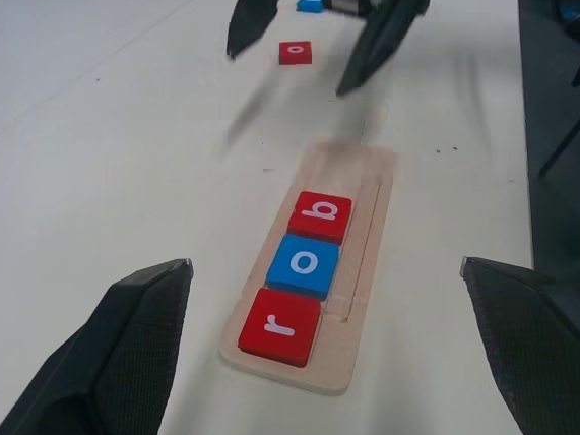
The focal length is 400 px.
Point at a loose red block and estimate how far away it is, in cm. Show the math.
Pixel: (296, 51)
Edge pixels: (279, 53), (311, 53)
Size in pixels = 311 − 279 = 32 px
True size ≈ 2.9 cm
Depth = focal length × true size / size in pixels = 400 × 2.9 / 32 = 36.2 cm
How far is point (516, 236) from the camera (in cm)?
22.0
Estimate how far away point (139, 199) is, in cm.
25.1
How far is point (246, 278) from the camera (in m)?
0.208
